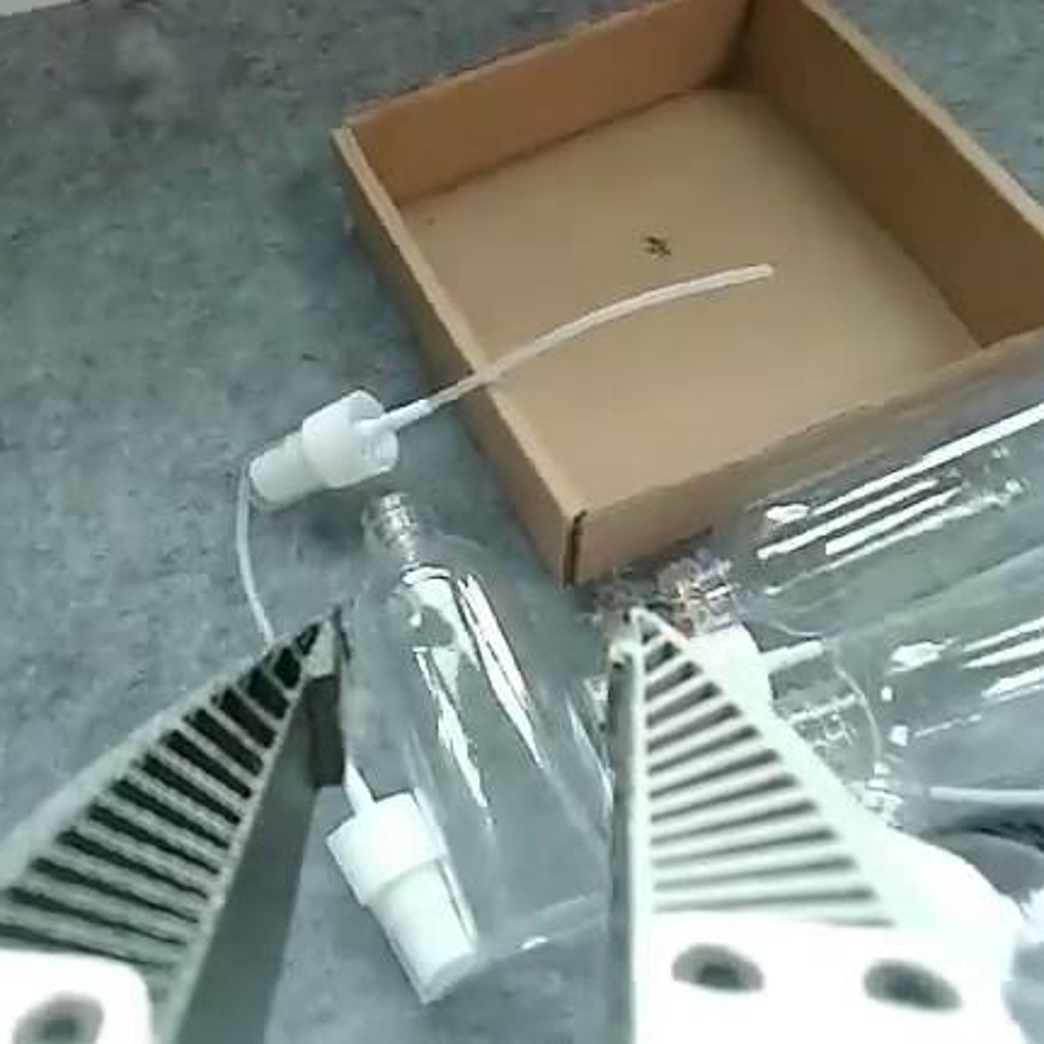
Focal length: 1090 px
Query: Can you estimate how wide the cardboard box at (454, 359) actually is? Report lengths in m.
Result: 0.158 m
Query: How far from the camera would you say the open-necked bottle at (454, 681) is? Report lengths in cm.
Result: 28.1 cm
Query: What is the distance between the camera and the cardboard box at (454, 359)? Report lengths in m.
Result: 0.292 m
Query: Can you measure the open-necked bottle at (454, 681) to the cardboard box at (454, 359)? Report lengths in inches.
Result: 3.3 in
